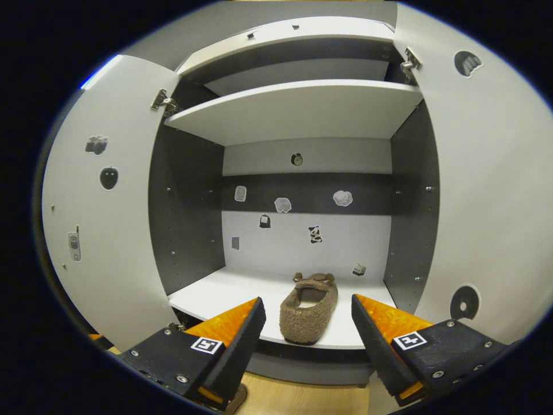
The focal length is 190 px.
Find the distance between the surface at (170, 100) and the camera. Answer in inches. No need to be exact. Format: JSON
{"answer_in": 11}

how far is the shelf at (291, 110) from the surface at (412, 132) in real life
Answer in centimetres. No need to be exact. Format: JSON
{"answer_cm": 24}

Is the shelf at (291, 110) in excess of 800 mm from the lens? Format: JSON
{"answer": false}

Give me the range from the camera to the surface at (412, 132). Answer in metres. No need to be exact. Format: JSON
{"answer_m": 0.25}

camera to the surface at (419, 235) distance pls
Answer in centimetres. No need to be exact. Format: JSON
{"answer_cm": 24}

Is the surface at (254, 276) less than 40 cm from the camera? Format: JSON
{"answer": false}

